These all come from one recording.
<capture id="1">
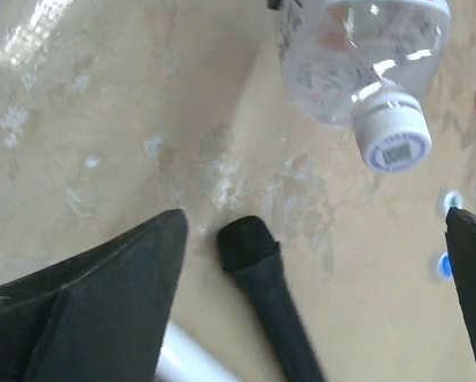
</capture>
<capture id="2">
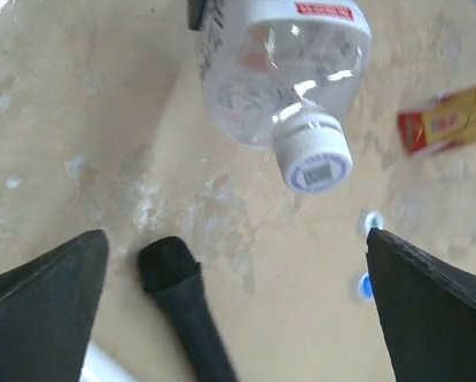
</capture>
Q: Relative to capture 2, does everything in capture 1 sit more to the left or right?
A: right
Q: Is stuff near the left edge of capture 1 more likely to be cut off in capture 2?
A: yes
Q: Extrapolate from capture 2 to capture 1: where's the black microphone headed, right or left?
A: right
